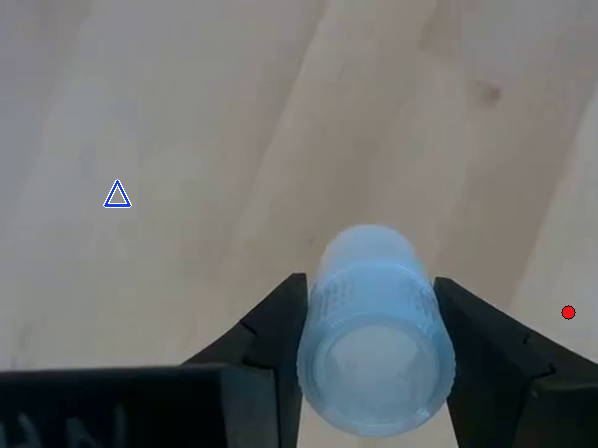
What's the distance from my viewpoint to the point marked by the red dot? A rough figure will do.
About 0.20 m
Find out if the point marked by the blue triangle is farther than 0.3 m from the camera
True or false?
False
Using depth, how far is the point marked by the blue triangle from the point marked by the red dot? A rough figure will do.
About 0.23 m
